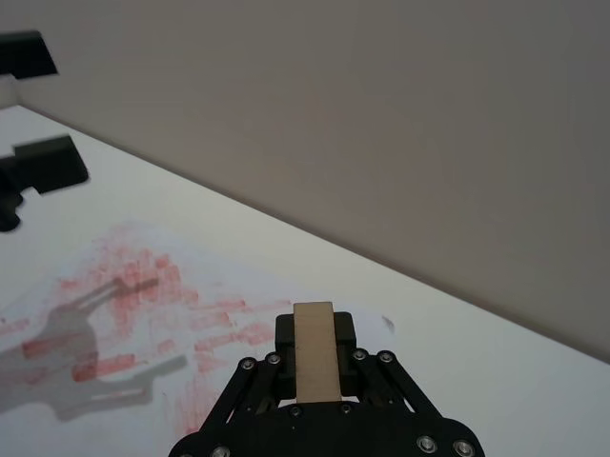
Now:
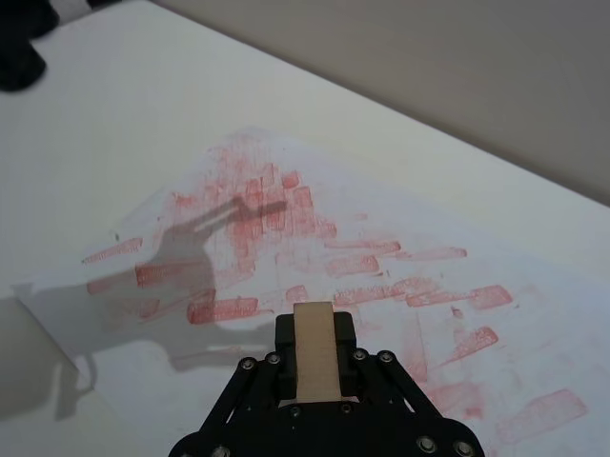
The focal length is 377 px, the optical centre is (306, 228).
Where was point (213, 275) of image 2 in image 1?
[97, 341]
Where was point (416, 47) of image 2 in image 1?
[251, 165]
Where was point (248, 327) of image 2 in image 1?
[126, 377]
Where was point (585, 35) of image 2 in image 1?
[339, 166]
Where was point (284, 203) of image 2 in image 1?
[157, 279]
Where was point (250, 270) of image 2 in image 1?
[128, 334]
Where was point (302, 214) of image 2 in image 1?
[171, 287]
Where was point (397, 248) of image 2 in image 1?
[242, 304]
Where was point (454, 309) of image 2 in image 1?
hidden
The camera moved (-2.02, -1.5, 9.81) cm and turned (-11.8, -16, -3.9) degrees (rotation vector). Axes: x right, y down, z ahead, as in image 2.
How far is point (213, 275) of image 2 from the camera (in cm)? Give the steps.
In image 1: (97, 341)
Lens distortion: small
Corrected for the turn = (97, 341) rotated by (11.8, 16, 3.9) degrees = (220, 244)
Parallax in y = 244 - 275 = -31 px
Pixels from centre = 244 - 228 = 16 px
Depth = (focal length · move down - pixels from centre · move ahead) / parallax = (377 · (-1.5) - 16 · 9.81) / (-31) = (-565.5 - 156.96) / (-31) = -722.46 / (-31) = 23.3 cm
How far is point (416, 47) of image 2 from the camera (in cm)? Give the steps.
In image 1: (251, 165)
Lens distortion: small
Corrected for the turn = (251, 165) rotated by (11.8, 16, 3.9) degrees = (365, 80)
Parallax in x = 365 - 416 = -51 px
Pixels from centre = 365 - 306 = 59 px
Depth = (focal length · move right - pixels from centre · move ahead) / parallax = (377 · (-2.02) - 59 · 9.81) / (-51) = (-761.54 - 578.79) / (-51) = -1340.33 / (-51) = 26.3 cm
